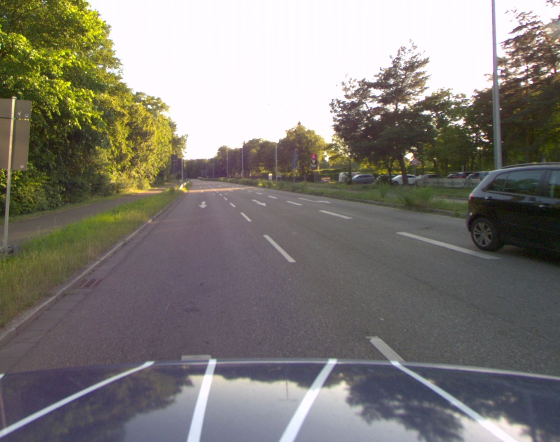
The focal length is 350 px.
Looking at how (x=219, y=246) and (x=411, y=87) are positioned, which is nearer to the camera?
(x=219, y=246)

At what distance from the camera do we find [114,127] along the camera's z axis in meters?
25.5

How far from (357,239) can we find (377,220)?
3.75 m

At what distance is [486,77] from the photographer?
48.7 m

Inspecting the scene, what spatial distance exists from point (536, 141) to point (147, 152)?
143ft

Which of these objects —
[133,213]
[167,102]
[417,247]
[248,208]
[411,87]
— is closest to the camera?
[417,247]

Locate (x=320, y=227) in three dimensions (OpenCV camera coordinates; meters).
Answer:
(1.14, 0.17, 11.51)

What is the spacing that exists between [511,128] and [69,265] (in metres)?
57.5

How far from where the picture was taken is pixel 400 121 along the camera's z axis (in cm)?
4360

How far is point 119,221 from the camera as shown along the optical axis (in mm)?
11167

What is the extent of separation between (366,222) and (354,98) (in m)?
30.6

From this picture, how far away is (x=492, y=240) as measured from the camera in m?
7.35

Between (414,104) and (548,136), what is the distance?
19.4 metres

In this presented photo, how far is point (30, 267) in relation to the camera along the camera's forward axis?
16.3ft

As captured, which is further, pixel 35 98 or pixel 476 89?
pixel 476 89

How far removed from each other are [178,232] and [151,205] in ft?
25.4

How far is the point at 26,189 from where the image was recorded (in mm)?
12628

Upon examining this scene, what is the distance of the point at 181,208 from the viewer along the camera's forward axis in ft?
62.0

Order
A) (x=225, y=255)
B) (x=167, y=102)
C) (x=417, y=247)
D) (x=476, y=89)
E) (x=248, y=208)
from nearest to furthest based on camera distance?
1. (x=225, y=255)
2. (x=417, y=247)
3. (x=248, y=208)
4. (x=476, y=89)
5. (x=167, y=102)

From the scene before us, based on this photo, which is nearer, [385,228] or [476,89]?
[385,228]

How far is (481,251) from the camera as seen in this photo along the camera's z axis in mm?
7557

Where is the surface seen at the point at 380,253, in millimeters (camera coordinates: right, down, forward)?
(1965, 631, 7949)

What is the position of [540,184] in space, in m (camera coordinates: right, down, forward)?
(3.99, -0.63, 6.45)
